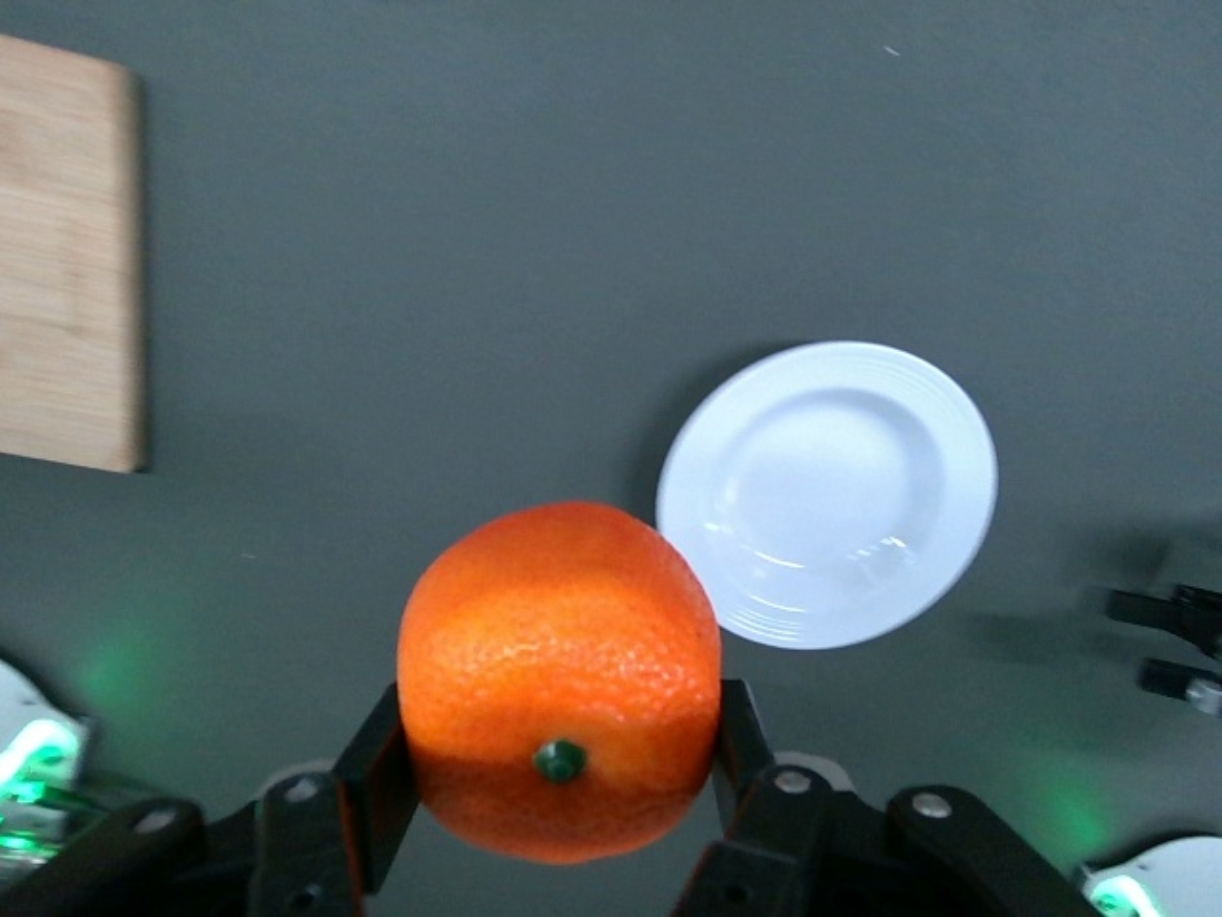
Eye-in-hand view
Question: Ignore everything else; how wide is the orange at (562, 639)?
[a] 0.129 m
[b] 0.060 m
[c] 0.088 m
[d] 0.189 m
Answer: [b] 0.060 m

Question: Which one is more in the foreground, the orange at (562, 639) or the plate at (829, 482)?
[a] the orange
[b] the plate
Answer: [a] the orange

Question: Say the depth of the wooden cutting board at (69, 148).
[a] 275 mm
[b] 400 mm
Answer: [b] 400 mm

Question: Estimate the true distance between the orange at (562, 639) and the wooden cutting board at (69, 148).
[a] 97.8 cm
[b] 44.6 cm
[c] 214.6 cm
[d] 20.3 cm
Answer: [b] 44.6 cm

